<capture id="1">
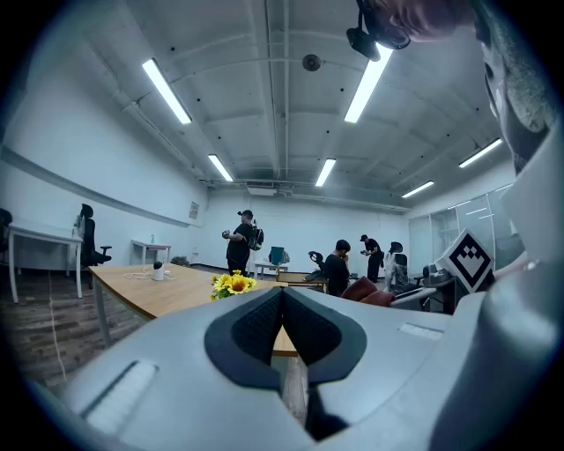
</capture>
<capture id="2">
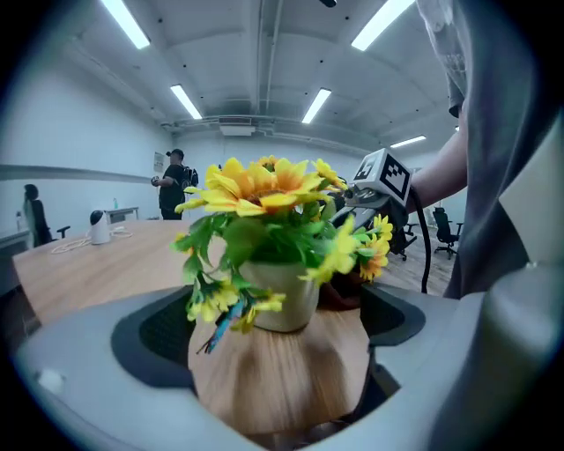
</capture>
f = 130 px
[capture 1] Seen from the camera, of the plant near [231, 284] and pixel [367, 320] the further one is the plant near [231, 284].
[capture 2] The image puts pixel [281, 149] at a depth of 4.03 m.
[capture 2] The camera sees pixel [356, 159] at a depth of 4.50 m.
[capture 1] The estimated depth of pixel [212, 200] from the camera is 4.97 m.
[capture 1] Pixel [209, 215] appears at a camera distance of 4.85 m.
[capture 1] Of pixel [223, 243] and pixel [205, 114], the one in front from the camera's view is pixel [205, 114].
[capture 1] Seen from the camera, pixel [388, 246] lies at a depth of 4.53 m.
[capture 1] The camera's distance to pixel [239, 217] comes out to 4.83 m.
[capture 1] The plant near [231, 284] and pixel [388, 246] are 6.14 m apart.
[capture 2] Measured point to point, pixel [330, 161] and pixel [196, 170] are 4.56 m apart.
